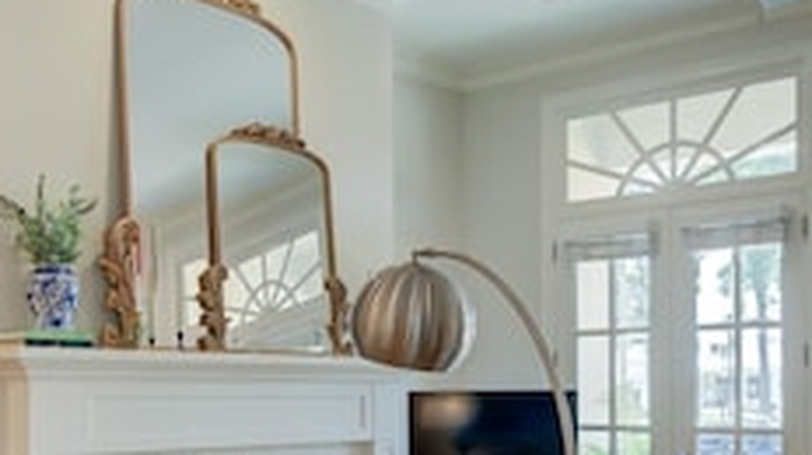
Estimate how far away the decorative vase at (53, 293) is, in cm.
374.2
